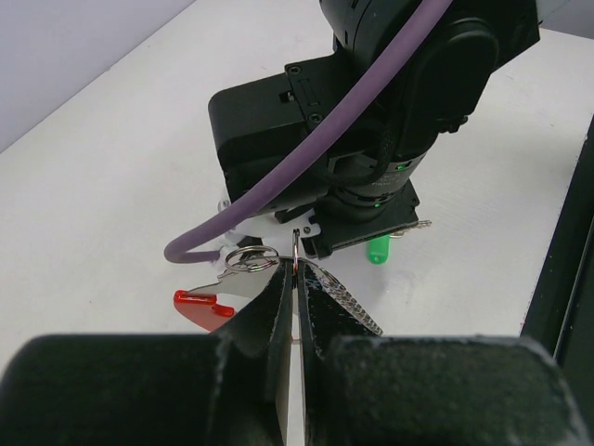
### Report the depth value at the spot at (519, 220).
A: 0.224m B: 0.405m
B: 0.405m

### Can you tell if the spot at (275, 209) is more than 0.09m away from the camera?
A: Yes B: No
A: Yes

### Compared with the spot at (235, 335), is the spot at (549, 221) closer to the camera?
A: Yes B: No
B: No

### Ranking the spot at (446, 88) and the spot at (469, 177) by distance from the camera, which comes out farther?
A: the spot at (446, 88) B: the spot at (469, 177)
B: the spot at (469, 177)

### Distance of the spot at (446, 88) relative to the spot at (573, 261)?
A: 0.836m B: 0.543m C: 0.352m
C: 0.352m

